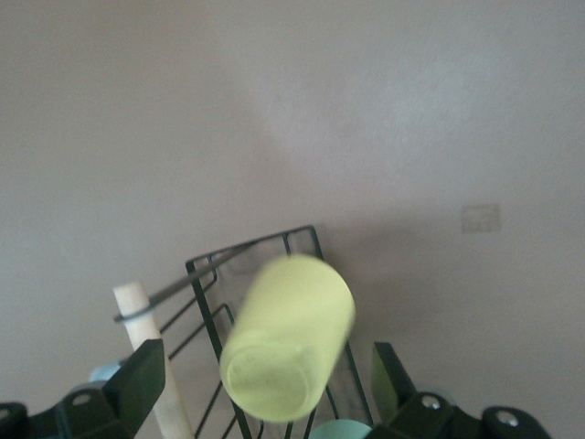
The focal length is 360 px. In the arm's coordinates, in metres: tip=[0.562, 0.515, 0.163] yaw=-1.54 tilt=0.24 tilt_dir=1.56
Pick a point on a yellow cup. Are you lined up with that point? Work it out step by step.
Yellow cup: pixel (289, 334)
Spot straight below the gripper: (283, 331)
Offset right in the picture: about 0.003 m
Offset up in the picture: about -0.002 m
Picture right, in the arm's axes = (cos(yaw), sin(yaw)) = (cos(-1.54), sin(-1.54)) = (0.031, -1.000)
Picture up, in the arm's axes = (-sin(yaw), cos(yaw)) = (1.000, 0.031)
Move = offset right * picture right + offset up * picture up = 0.003 * (0.031, -1.000) + (-0.002) * (1.000, 0.031) = (-0.002, -0.003) m
Target = tip + move = (0.562, 0.515) + (-0.002, -0.003) = (0.560, 0.512) m
Distance to move = sqrt((-0.002)^2 + (-0.003)^2) = 0.004 m
Lined up (within 0.02 m)? 0.004 < 0.02, so yes
